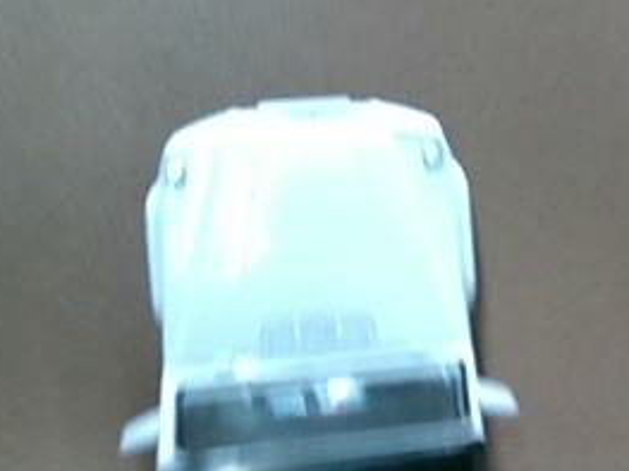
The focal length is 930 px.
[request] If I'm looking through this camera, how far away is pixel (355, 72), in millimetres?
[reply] Its depth is about 177 millimetres.
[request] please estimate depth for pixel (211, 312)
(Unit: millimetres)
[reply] 141 millimetres.
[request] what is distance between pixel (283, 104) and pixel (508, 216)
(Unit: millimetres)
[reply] Roughly 47 millimetres.
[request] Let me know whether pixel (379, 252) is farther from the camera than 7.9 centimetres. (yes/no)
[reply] yes
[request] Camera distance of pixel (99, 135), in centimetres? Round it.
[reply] Somewhere near 18 centimetres.
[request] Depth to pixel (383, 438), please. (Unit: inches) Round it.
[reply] Pixel (383, 438) sits about 5 inches away.
